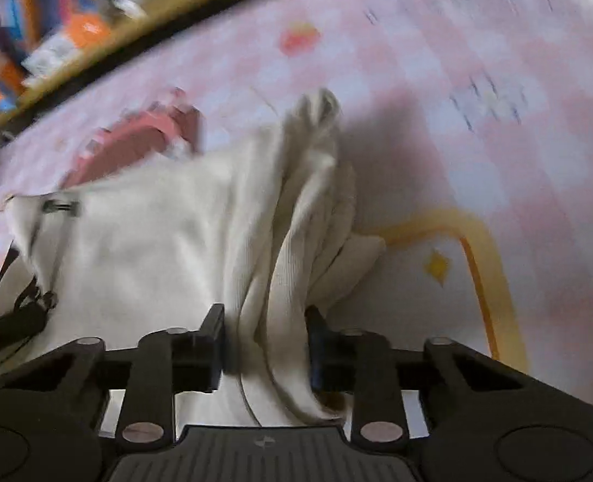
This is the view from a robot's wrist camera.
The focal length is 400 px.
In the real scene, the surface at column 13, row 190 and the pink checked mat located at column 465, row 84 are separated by 491 mm, point to point.
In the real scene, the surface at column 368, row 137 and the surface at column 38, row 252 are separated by 201 mm, point to point.
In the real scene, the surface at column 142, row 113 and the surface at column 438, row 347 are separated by 337 mm, point to point.
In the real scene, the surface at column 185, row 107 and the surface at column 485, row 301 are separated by 266 mm, point to point.
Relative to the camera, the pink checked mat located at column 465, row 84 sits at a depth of 209 mm.
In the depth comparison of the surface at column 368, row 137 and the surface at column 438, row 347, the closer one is the surface at column 438, row 347.
